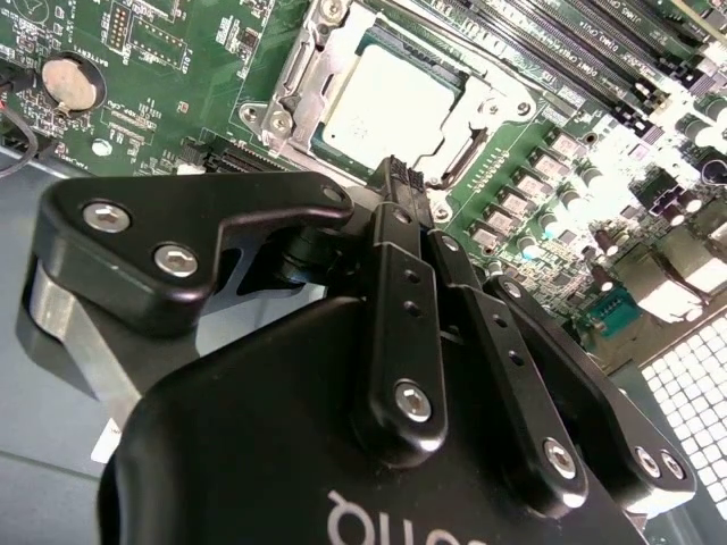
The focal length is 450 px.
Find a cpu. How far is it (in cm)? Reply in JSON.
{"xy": [386, 95], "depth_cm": 17.1}
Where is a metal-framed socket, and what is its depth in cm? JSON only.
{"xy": [298, 70], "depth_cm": 16.8}
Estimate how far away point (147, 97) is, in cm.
18.3
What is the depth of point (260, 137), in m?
0.19
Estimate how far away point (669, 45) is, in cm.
15.9
